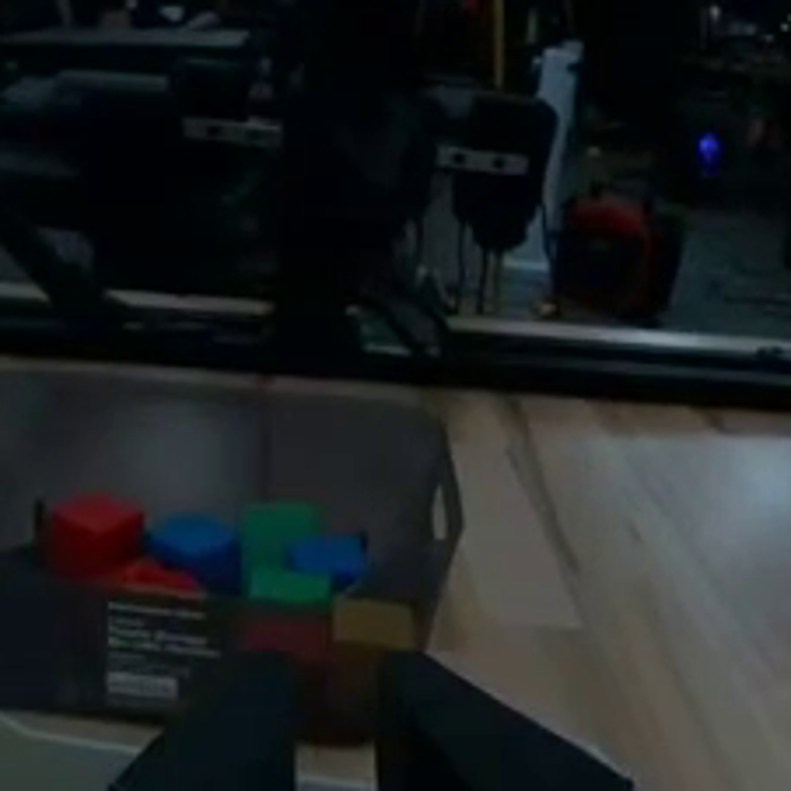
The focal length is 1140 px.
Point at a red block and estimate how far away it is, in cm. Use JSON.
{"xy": [92, 526], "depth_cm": 44.9}
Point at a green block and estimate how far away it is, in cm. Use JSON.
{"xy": [285, 519], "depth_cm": 48.1}
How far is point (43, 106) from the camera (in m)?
1.084
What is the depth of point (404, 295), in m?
0.767
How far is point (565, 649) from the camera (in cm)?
46.0
